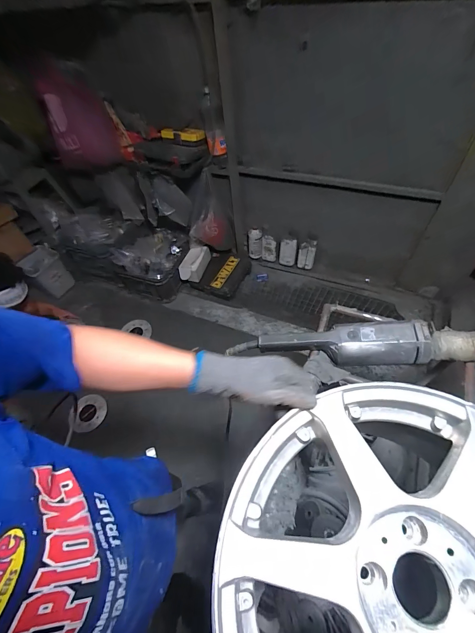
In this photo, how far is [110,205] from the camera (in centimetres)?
163.6

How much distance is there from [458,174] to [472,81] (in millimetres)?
316

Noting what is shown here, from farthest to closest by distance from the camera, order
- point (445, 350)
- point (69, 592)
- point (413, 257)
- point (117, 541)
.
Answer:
1. point (413, 257)
2. point (445, 350)
3. point (117, 541)
4. point (69, 592)

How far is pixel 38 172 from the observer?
1.56 metres

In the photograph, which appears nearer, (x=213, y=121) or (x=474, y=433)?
(x=474, y=433)

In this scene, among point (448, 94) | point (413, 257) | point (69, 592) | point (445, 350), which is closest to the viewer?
point (69, 592)

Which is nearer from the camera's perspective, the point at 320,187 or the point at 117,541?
the point at 117,541

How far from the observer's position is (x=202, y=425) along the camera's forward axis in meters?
1.27

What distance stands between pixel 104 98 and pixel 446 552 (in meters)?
1.77

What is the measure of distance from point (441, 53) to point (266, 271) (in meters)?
1.09

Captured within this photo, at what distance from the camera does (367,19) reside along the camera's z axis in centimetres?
95.2

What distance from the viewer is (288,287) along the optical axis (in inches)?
65.80

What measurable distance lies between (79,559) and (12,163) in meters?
1.87

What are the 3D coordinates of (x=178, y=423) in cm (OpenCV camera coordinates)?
(-26.2, 47.8, 129.1)

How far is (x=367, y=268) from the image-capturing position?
156.6 cm

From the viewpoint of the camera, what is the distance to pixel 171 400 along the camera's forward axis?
4.435ft

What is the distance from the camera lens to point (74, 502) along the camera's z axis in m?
0.30

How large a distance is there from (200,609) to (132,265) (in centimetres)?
143.6

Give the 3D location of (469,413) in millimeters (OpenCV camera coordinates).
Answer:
(304, 127, 373)

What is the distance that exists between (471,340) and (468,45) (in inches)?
40.80

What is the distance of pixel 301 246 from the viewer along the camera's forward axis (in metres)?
1.57

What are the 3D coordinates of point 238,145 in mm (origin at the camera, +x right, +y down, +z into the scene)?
(6, -892, 1553)

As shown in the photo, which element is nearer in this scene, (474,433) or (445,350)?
(474,433)
